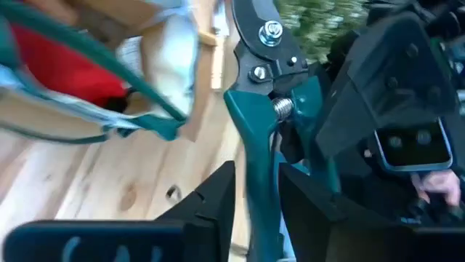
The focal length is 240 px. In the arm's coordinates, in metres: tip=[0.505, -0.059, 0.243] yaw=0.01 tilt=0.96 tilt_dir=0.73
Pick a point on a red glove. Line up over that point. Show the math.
Red glove: at (65, 65)
Where the gripper would land: (255, 174)
Gap right in the picture ≈ -0.057 m
Gap up in the picture ≈ 0.085 m
Picture right, in the arm's axes = (cos(yaw), sin(yaw)) = (cos(0.01), sin(0.01)) = (1.000, 0.010)
Picture up, in the arm's axes = (-sin(yaw), cos(yaw)) = (-0.010, 1.000)
Move = gap right × picture right + gap up × picture up = -0.057 × (1.000, 0.010) + 0.085 × (-0.010, 1.000) = (-0.058, 0.084) m
New position = tip + move = (0.505, -0.059) + (-0.058, 0.084) = (0.447, 0.025) m
Distance to move = √((-0.058)² + 0.084²) = 0.102 m
Lined up before the move (within 0.02 m)? 0.102 ≥ 0.02, so no
